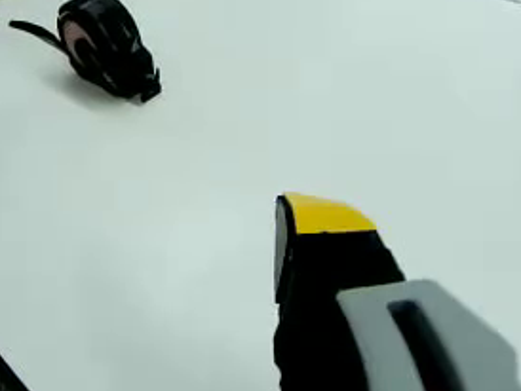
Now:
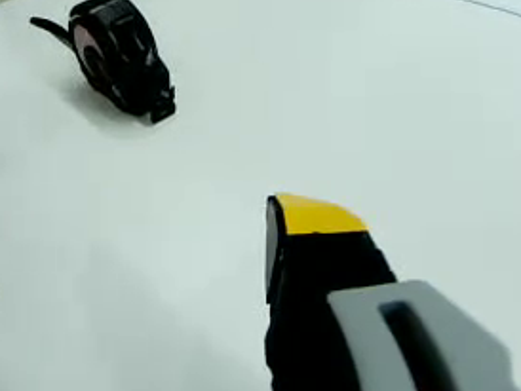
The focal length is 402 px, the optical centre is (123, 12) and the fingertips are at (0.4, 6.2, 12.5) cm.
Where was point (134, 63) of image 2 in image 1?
[121, 51]
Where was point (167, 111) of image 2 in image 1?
[154, 91]
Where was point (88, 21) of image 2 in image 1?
[78, 16]
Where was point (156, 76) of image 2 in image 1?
[141, 62]
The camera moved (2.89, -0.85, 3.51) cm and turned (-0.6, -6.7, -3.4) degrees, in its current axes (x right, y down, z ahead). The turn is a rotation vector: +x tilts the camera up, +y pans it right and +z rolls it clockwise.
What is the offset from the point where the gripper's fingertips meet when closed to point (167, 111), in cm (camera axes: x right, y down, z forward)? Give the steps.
Match in image 1: (154, 91)
Lens distortion: small
Corrected for the turn = (154, 91) rotated by (0.6, 6.7, 3.4) degrees = (197, 91)
Disparity in x = 197 − 167 = 30 px
Pixels from centre = 197 − 123 = 74 px
Depth = (focal length × move right − pixels from centre × move ahead) ÷ disparity = (402 × 2.89 − 74 × 3.51) ÷ 30 = (1161.78 − 259.74) ÷ 30 = 902.04 ÷ 30 = 30.1 cm
Right of the camera ≈ 3.3 cm
Down from the camera ≈ 7.6 cm
From the fingertips = (right, down, depth) − fingertips = (3.3, 7.6, 30.1) − (0.4, 6.2, 12.5) = (2.9, 1.4, 17.6) cm
If I closed now, would that point be between the fingertips? no
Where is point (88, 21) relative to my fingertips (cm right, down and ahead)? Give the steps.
Match in image 1: (78, 16)
Lens distortion: small
Corrected for the turn = (78, 16) rotated by (0.6, 6.7, 3.4) degrees = (125, 11)
Disparity in x = 125 − 88 = 37 px
Pixels from centre = 125 − 123 = 2 px
Depth = (focal length × move right − pixels from centre × move ahead) ÷ disparity = (402 × 2.89 − 2 × 3.51) ÷ 37 = (1161.78 − 7.02) ÷ 37 = 1154.76 ÷ 37 = 31.2 cm
Right of the camera = (x − centre x) × depth ÷ focal length = (88 − 123) × 31.2 ÷ 402 = -2.7 cm
Down from the camera = (y − centre y) × depth ÷ focal length = (21 − 12) × 31.2 ÷ 402 = 0.7 cm
From the fingertips = (right, down, depth) − fingertips = (-2.7, 0.7, 31.2) − (0.4, 6.2, 12.5) = (-3.1, -5.5, 18.7) cm
If I closed now, would that point be between the fingertips? no
